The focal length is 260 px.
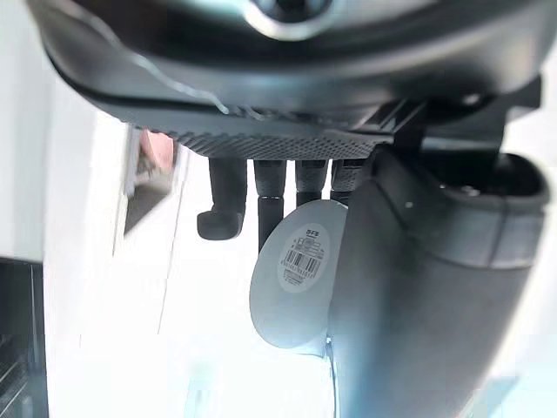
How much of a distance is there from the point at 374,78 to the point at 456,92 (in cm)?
1.5

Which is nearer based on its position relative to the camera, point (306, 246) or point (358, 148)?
point (358, 148)

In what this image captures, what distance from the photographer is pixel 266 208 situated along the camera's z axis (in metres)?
0.150

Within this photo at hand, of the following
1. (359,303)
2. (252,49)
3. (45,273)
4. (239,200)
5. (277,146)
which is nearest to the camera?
(252,49)

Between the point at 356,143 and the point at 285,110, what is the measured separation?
2.9 centimetres

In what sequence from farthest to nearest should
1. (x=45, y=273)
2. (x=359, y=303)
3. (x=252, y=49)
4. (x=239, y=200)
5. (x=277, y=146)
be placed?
(x=45, y=273) → (x=239, y=200) → (x=277, y=146) → (x=359, y=303) → (x=252, y=49)

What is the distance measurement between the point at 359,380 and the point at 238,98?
69 millimetres

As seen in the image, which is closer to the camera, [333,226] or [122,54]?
[122,54]

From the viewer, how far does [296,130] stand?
0.066 m

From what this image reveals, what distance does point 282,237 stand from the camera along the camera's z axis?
4.80 inches

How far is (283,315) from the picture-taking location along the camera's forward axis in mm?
105

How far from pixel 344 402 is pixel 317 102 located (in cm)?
7.6

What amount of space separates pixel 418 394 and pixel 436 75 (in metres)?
0.062

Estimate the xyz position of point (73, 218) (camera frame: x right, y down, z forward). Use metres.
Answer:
(-0.234, -0.007, 0.277)

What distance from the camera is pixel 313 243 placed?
112 millimetres

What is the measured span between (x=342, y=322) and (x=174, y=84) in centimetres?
6.7

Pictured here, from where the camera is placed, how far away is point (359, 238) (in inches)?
2.41

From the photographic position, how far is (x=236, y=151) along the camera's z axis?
89 millimetres

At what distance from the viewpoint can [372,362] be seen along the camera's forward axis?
0.192ft

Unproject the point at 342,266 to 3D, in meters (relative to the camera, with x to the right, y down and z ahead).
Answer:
(0.014, 0.012, 0.072)

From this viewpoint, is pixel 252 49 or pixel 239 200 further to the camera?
pixel 239 200

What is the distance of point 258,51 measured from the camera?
0.135 feet

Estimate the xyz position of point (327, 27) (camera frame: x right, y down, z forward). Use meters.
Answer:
(0.005, -0.029, 0.038)
